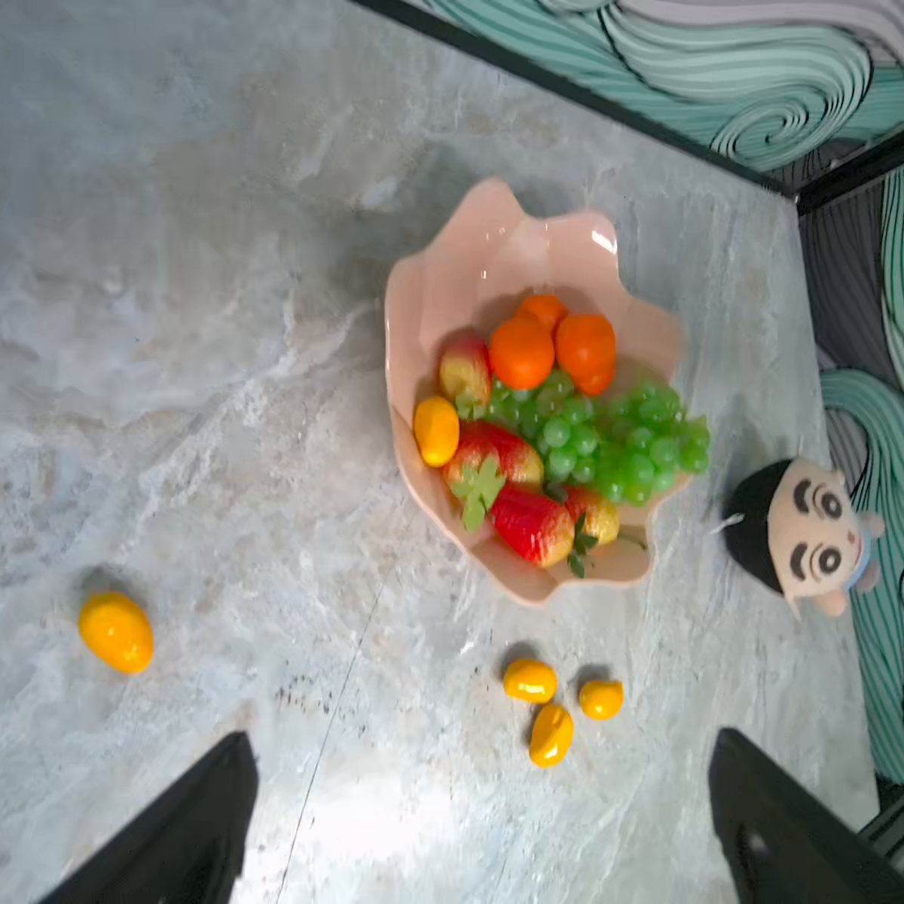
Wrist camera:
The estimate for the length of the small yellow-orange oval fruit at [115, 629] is 0.038 m.
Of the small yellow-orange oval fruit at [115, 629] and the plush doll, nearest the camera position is the small yellow-orange oval fruit.
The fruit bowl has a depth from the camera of 0.347 m.
